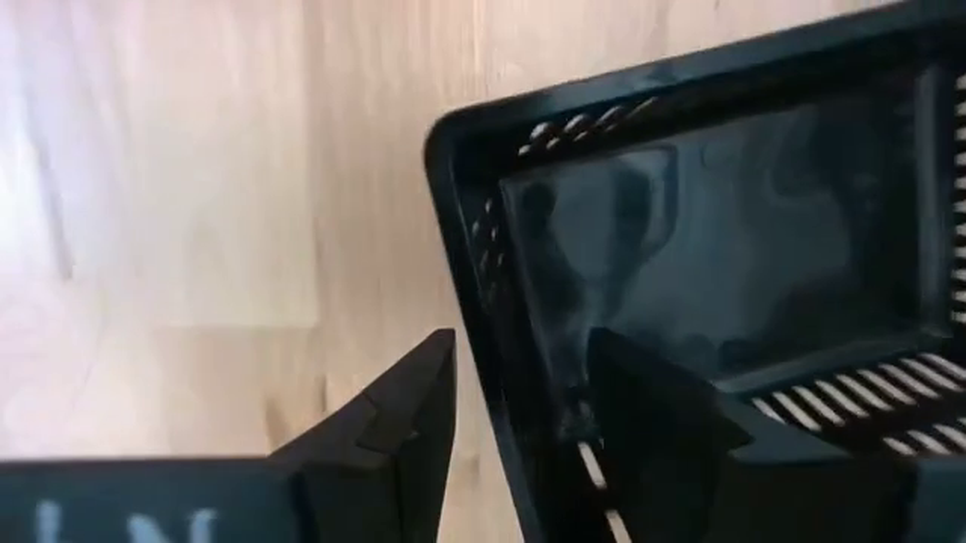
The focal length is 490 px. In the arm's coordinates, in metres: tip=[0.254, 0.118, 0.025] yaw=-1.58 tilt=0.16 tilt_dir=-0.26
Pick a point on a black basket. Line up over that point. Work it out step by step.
Black basket: at (699, 208)
Spot straight below the gripper: (511, 308)
Gap right in the picture ≈ 0.058 m
Gap up in the picture ≈ 0.030 m
Picture right, in the arm's axes = (cos(yaw), sin(yaw)) = (cos(-1.58), sin(-1.58)) = (-0.009, -1.000)
Picture up, in the arm's axes = (-sin(yaw), cos(yaw)) = (1.000, -0.009)
Move = gap right * picture right + gap up * picture up = 0.058 * (-0.009, -1.000) + 0.030 * (1.000, -0.009) = (0.029, -0.058) m
Goal = tip + move = (0.254, 0.118) + (0.029, -0.058) = (0.283, 0.060) m
Length of the move = sqrt(0.029^2 + (-0.058)^2) = 0.065 m
Lined up already (within 0.02 m)? 0.065 >= 0.02, so no
